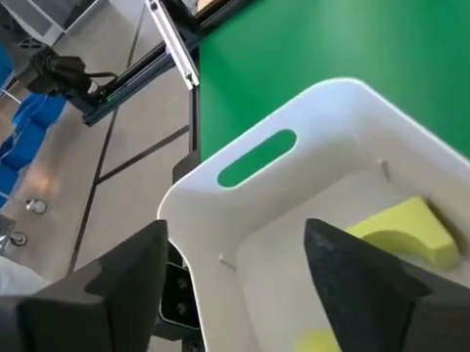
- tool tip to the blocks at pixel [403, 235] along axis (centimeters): 4.0
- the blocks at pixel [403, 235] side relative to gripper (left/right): right
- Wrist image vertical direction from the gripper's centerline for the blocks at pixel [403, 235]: down
